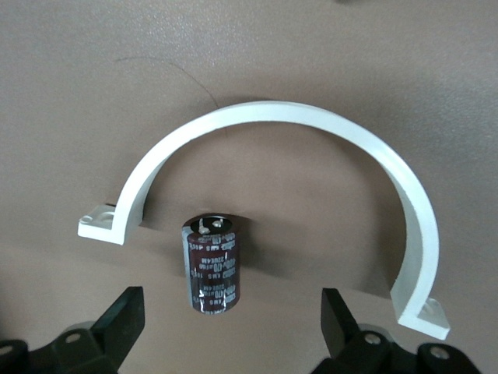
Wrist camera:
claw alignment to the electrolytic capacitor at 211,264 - 10 millimeters to the left / 27 millimeters up
